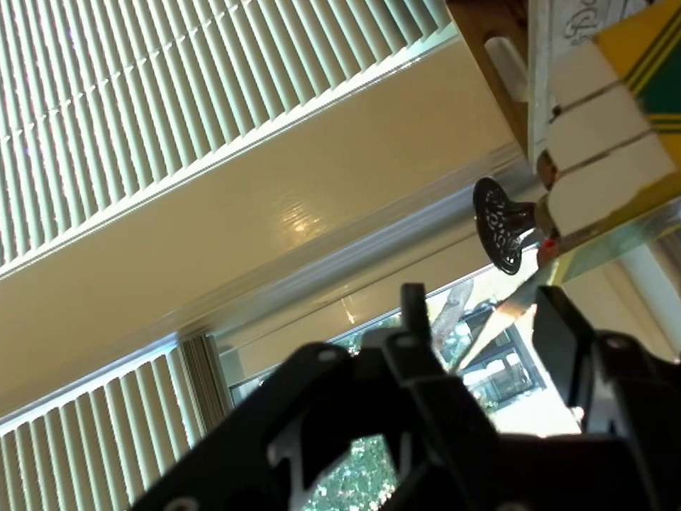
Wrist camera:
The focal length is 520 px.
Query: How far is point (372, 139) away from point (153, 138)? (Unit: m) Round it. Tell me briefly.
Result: Point (372, 139) and point (153, 138) sit about 0.28 m from each other.
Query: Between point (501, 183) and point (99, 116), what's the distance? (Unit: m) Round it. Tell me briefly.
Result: The vector from point (501, 183) to point (99, 116) has a length of 0.50 m.
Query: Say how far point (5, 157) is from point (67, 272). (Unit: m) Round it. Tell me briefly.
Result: Point (5, 157) and point (67, 272) sit about 0.23 m from each other.
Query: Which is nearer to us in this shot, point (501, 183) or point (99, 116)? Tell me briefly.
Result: Weighing point (501, 183) against point (99, 116) for camera distance, the nearer is point (501, 183).
